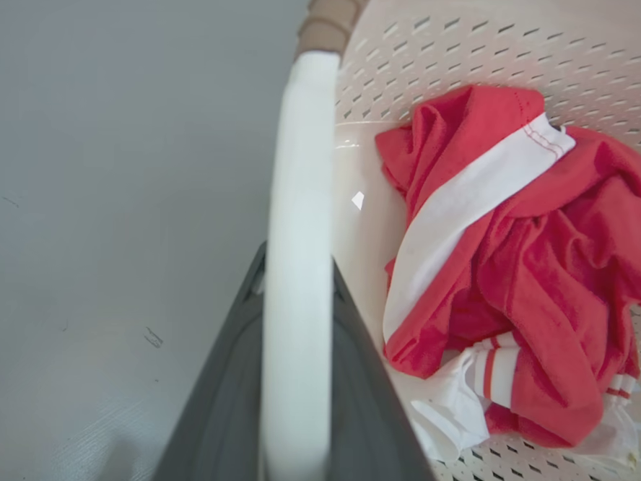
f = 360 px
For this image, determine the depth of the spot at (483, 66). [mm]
It's 162 millimeters away.
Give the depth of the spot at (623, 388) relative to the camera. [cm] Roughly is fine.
Around 20 centimeters.
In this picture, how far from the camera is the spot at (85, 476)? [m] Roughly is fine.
I'd estimate 0.25 meters.
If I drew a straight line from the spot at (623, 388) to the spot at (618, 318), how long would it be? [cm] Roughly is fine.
They're about 5 centimeters apart.
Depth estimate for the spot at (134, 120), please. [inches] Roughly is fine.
13 inches.
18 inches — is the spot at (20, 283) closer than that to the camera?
yes
